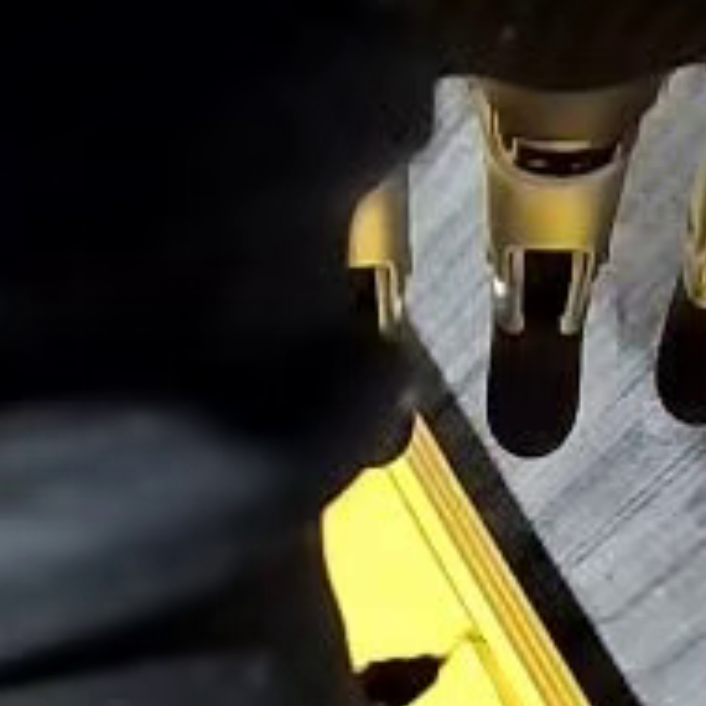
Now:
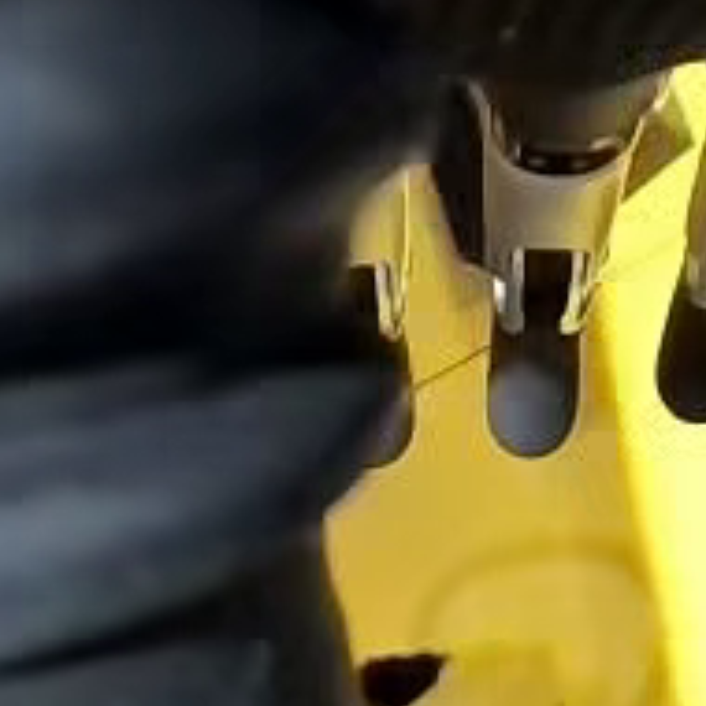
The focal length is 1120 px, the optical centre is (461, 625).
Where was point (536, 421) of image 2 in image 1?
on the gripper
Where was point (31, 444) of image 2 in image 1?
on the gripper
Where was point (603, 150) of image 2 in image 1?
on the gripper
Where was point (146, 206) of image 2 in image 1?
on the gripper
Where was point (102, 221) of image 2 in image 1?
on the gripper
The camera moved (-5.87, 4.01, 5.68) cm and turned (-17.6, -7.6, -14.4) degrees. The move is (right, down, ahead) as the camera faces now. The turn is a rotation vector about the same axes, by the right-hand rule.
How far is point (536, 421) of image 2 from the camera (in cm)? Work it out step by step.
Match in image 1: it moves with the camera, so can't triangulate
Estimated depth: about 18.2 cm
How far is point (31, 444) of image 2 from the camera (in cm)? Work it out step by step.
Match in image 1: it moves with the camera, so can't triangulate
Estimated depth: about 5.3 cm
